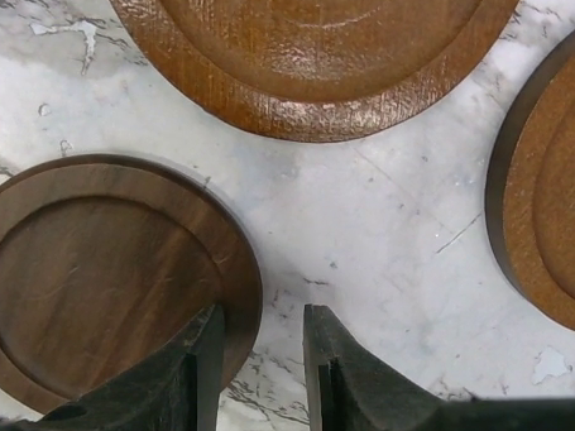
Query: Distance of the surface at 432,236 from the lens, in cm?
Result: The surface at 432,236 sits about 15.9 centimeters away.
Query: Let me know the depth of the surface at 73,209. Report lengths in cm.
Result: It's about 13.8 centimeters away.
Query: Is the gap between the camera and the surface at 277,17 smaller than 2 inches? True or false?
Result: False
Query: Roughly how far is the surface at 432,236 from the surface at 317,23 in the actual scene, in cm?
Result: Best guess: 7.4 centimeters.
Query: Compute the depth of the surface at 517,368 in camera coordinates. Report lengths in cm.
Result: Looks like 17.9 centimeters.
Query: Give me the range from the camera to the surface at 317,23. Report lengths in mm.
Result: It's about 128 millimeters away.
